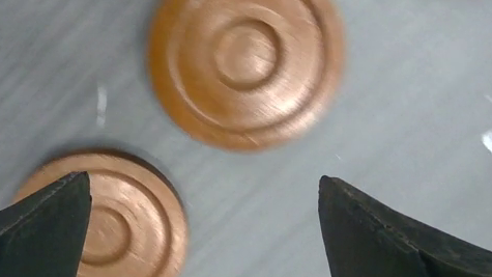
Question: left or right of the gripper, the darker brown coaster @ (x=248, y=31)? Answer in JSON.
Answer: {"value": "right"}

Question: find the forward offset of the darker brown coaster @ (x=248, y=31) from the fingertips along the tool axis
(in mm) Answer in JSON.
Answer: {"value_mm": 116}

